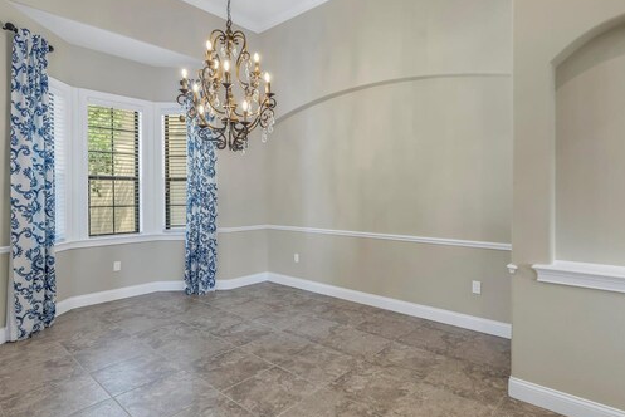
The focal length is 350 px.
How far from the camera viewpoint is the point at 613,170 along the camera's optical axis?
2095mm

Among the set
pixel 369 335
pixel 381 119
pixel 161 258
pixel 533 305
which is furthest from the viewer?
pixel 161 258

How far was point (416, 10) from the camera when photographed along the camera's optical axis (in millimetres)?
3857

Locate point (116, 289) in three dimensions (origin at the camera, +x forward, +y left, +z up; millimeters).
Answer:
(4939, 2666, -1116)

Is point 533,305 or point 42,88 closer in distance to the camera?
point 533,305

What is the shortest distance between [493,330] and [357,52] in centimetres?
359

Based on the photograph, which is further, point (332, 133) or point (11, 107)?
point (332, 133)

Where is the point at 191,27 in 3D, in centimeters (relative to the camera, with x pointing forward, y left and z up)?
(491, 161, 245)

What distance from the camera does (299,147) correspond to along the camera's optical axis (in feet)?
17.6

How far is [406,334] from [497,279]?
107 centimetres

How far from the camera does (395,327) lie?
3.74 metres

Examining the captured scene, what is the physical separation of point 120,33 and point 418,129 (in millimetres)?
3654

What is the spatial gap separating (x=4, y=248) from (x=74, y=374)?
1643 mm

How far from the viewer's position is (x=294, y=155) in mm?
5418

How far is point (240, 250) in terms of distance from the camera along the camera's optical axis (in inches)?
218

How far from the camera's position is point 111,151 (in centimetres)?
498

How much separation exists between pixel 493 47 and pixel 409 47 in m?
0.93

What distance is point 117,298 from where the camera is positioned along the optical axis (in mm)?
4915

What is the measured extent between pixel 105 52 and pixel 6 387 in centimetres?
402

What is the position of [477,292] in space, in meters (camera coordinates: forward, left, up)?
(3.54, -1.73, -0.87)

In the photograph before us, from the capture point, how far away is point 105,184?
494cm

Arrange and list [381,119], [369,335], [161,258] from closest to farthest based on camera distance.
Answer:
[369,335]
[381,119]
[161,258]

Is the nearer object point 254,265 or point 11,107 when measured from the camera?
point 11,107
